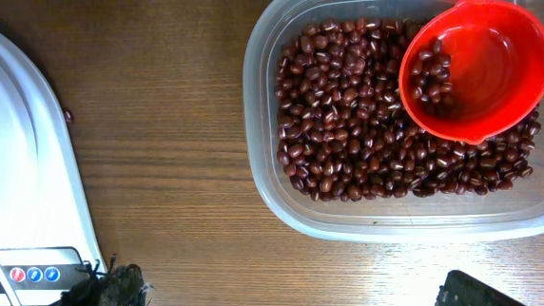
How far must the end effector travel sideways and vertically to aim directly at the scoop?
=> Right by 9.9 cm, then up by 6.0 cm
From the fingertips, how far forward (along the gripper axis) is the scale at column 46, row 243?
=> 10.7 cm
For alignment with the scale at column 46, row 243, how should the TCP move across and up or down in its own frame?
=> Left by 18.2 cm, then down by 6.9 cm
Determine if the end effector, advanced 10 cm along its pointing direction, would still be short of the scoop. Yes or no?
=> No
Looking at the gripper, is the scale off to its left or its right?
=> Left
